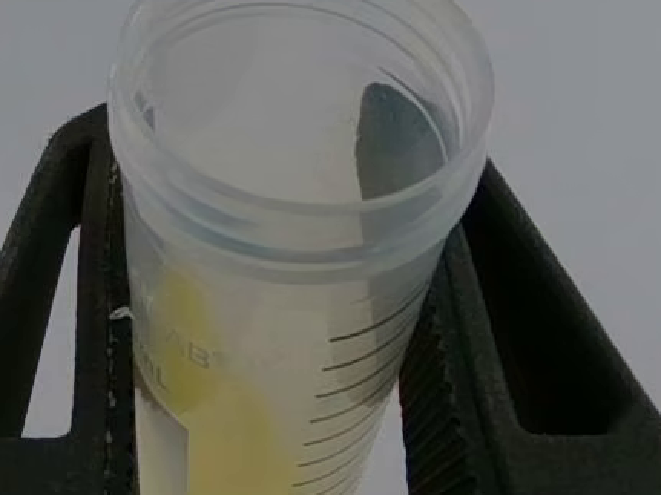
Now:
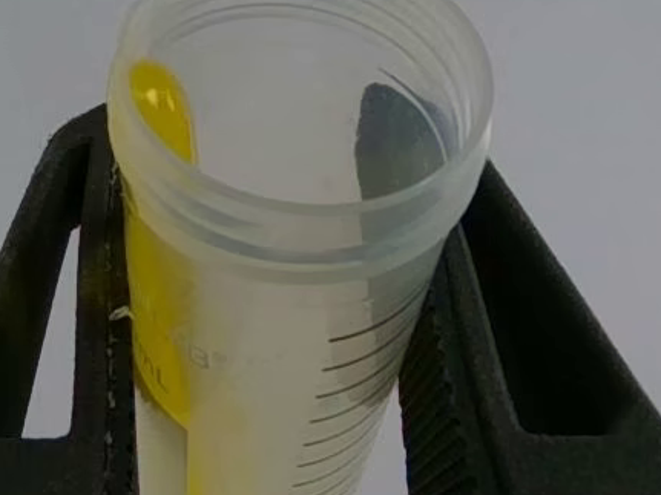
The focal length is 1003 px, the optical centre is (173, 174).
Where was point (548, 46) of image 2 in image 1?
out of view
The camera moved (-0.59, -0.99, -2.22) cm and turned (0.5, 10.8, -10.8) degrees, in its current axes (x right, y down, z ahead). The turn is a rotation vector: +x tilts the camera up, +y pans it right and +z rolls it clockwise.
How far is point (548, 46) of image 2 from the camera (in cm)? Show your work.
Match in image 1: out of view, so can't triangulate
Depth by eye: about 36.3 cm
